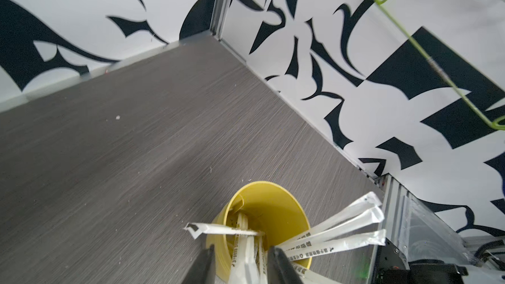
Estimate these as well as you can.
(1) With respect to the gripper, is the yellow cup @ <281, 208> located on the left or on the right? Answer in JSON.
Solution: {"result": "right"}
(2) How far is it, along the gripper's heading, from the fingertips to the yellow cup @ <281, 208>? Use millimetres. Answer in JSON.
Solution: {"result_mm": 146}
